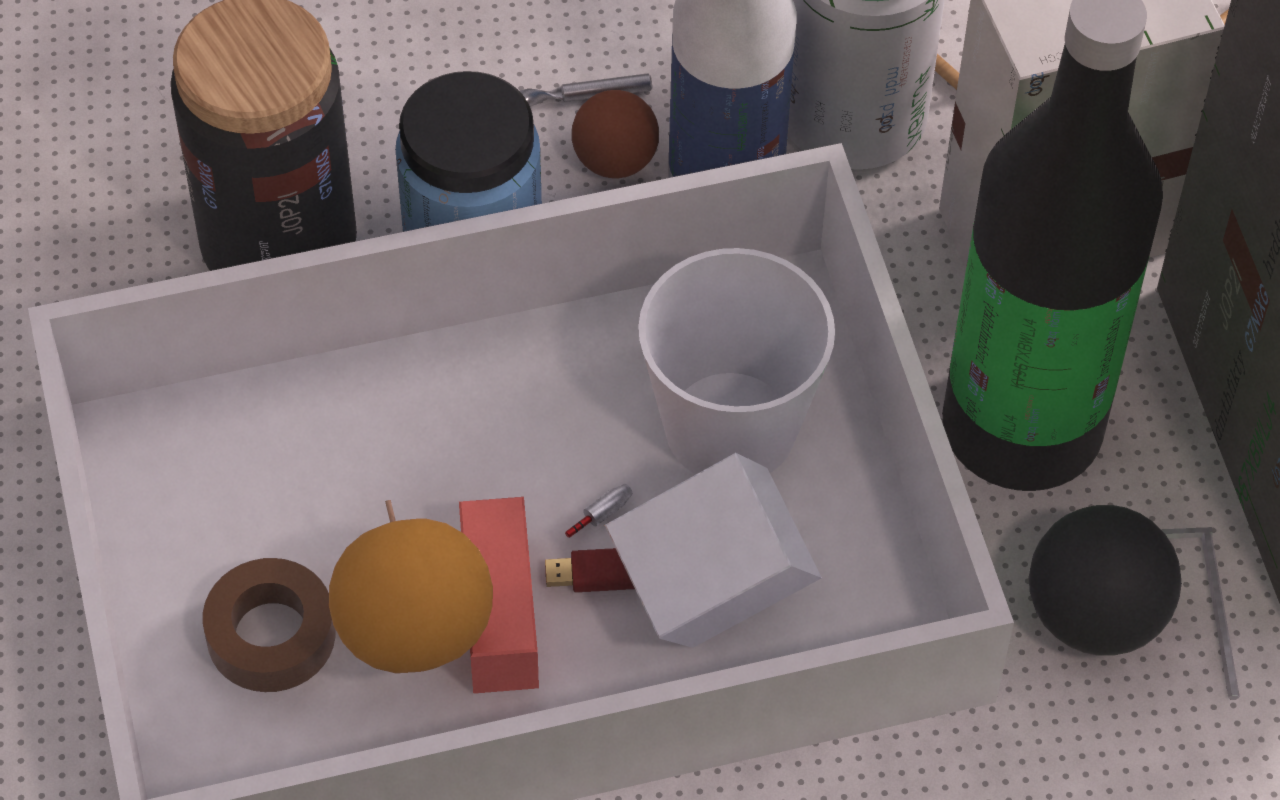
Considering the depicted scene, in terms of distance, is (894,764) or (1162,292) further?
(1162,292)

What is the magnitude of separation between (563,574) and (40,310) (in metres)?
0.263

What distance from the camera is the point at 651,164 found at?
5.205 ft

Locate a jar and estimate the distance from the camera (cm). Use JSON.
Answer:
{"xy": [466, 150], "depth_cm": 146.4}

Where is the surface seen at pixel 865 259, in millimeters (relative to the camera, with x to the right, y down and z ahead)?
(102, -64, 1466)

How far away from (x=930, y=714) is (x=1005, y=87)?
27.8cm

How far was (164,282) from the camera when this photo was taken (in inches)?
57.33

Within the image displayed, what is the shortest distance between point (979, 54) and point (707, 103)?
130mm

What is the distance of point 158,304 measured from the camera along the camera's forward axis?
145.7 cm

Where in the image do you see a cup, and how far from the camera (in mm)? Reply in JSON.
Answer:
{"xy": [735, 354], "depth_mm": 1504}

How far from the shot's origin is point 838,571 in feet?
4.798

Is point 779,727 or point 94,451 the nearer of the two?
point 779,727

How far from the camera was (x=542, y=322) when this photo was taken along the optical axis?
1.533m

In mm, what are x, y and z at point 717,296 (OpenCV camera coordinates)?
(35, -47, 1474)

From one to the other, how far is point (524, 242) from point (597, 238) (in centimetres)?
3.6

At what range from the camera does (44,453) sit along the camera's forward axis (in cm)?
149.5

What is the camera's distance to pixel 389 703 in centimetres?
142.5

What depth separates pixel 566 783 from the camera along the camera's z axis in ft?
4.557
